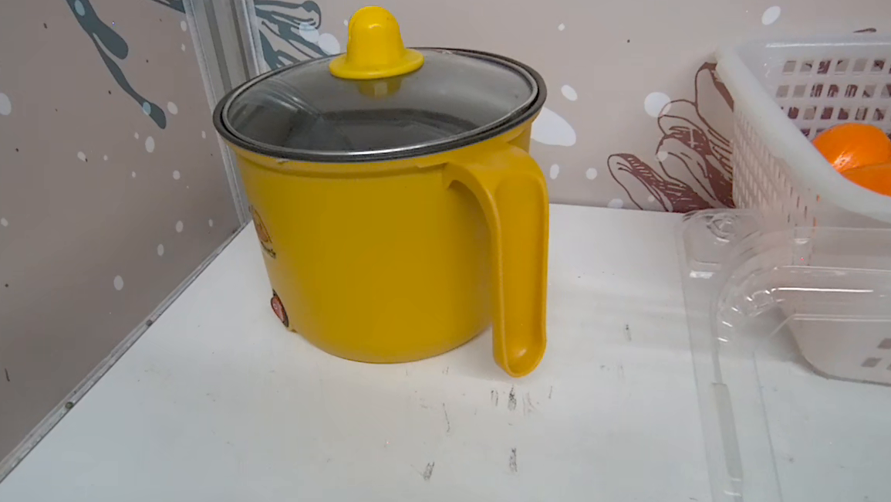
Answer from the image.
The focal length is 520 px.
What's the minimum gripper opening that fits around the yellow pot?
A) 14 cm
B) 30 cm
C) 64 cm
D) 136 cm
A
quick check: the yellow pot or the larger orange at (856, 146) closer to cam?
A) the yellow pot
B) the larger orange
A
